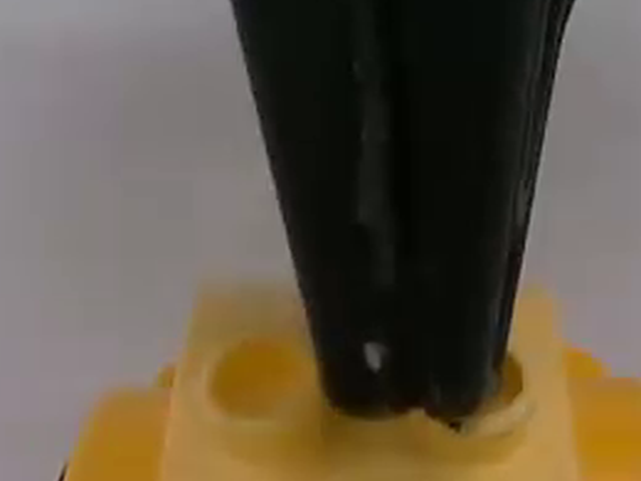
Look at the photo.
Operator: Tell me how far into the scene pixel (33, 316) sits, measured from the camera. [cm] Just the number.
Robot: 14.1
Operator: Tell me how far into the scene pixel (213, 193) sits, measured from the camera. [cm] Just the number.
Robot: 15.5
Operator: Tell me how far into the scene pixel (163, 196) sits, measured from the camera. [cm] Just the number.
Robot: 15.6
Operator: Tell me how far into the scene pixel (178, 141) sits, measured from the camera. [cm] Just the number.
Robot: 16.4
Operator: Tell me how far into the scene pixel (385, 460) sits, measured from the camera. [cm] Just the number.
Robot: 6.9
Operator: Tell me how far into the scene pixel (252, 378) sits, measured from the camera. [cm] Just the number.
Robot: 7.6
